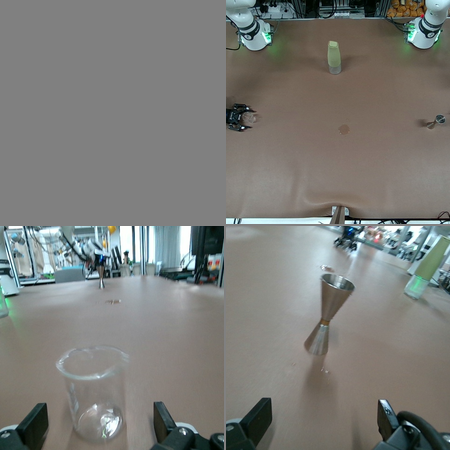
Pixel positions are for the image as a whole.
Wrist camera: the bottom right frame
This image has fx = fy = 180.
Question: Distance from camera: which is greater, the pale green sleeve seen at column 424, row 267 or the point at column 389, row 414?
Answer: The pale green sleeve seen at column 424, row 267

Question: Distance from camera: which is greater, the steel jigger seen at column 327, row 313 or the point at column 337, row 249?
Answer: The point at column 337, row 249

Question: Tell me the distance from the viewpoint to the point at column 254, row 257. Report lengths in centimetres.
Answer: Around 52.8cm

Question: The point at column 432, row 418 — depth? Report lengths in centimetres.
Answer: Around 26.3cm

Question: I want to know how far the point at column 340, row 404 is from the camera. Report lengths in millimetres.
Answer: Around 231mm

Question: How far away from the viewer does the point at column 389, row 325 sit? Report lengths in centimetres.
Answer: Around 46.7cm

